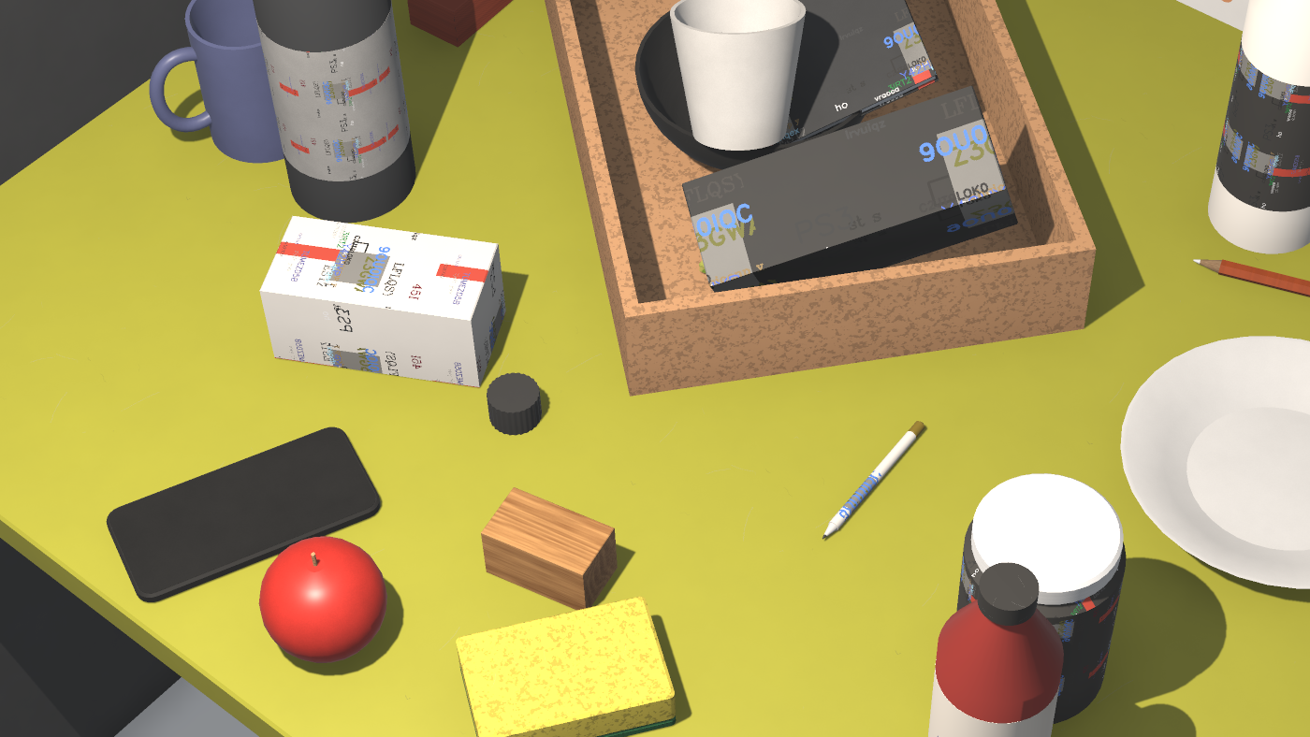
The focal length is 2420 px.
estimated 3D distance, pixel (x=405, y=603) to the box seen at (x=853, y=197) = 0.4 metres
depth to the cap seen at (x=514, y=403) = 1.5 metres
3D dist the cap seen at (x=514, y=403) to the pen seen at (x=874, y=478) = 0.2 metres
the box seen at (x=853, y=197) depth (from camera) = 1.5 metres
